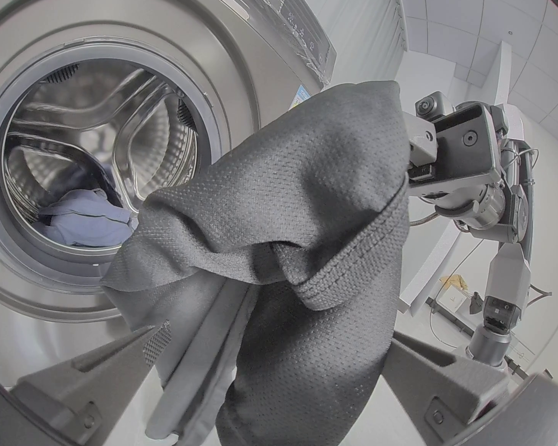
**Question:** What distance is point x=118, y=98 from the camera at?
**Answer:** 12.0 in

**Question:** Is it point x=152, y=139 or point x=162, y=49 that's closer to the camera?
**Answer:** Point x=162, y=49

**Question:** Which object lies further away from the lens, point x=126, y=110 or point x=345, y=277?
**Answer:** Point x=126, y=110

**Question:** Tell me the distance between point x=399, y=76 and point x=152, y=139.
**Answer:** 117.3 in

